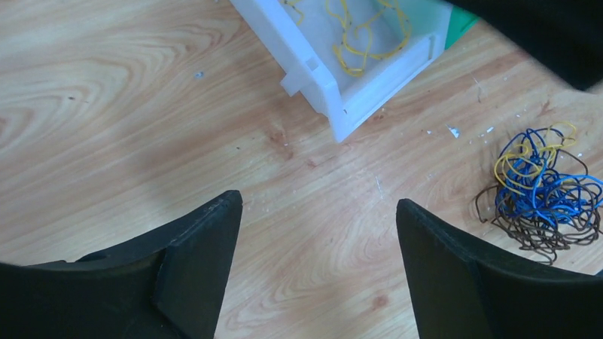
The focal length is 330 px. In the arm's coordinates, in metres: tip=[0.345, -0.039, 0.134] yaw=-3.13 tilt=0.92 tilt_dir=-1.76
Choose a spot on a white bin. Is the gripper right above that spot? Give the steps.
White bin: pixel (301, 41)
Spot straight below the gripper: (282, 186)
Offset right in the image ~ -0.002 m
Offset up in the image ~ 0.089 m
Image right, in the arm's axes = (cos(yaw), sin(yaw)) = (cos(-3.13), sin(-3.13)) = (-1.000, -0.012)
Image up, in the arm's axes = (-sin(yaw), cos(yaw)) = (0.012, -1.000)
Move = offset right * image right + offset up * image up = -0.002 * (-1.000, -0.012) + 0.089 * (0.012, -1.000) = (0.003, -0.089) m
Target = tip + move = (0.345, -0.039) + (0.003, -0.089) = (0.348, -0.128) m
Distance to move = sqrt(0.003**2 + (-0.089)**2) = 0.089 m
Lined up (within 0.02 m)? 0.089 >= 0.02, so no
